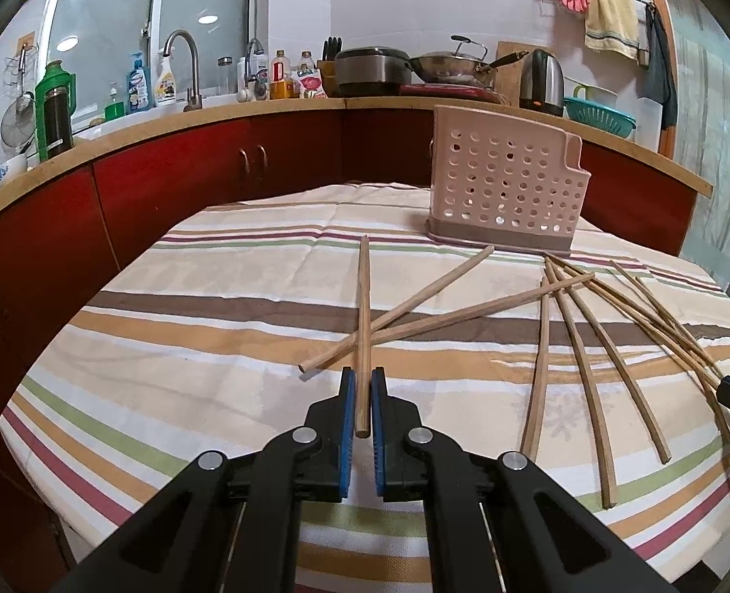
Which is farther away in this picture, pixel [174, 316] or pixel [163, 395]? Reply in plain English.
Of the pair pixel [174, 316] and pixel [163, 395], the one farther out is pixel [174, 316].

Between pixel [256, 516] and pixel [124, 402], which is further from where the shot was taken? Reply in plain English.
Out of pixel [124, 402] and pixel [256, 516], the one further from the camera is pixel [124, 402].

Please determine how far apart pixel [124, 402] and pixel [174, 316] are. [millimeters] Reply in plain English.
The segment joining pixel [124, 402] and pixel [174, 316] has a length of 90mm.

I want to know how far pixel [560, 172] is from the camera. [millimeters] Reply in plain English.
Measured from the camera, pixel [560, 172] is 248mm away.

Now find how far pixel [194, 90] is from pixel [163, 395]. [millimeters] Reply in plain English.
Measured point to point, pixel [163, 395] and pixel [194, 90] are 1153mm apart.

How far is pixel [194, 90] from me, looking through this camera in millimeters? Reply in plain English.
The estimated depth of pixel [194, 90] from the camera is 781mm.

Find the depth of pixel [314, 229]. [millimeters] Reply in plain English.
The camera sees pixel [314, 229] at a depth of 342mm.

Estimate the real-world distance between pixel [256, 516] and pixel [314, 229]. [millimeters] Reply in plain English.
The direct distance between pixel [256, 516] and pixel [314, 229] works out to 324mm.

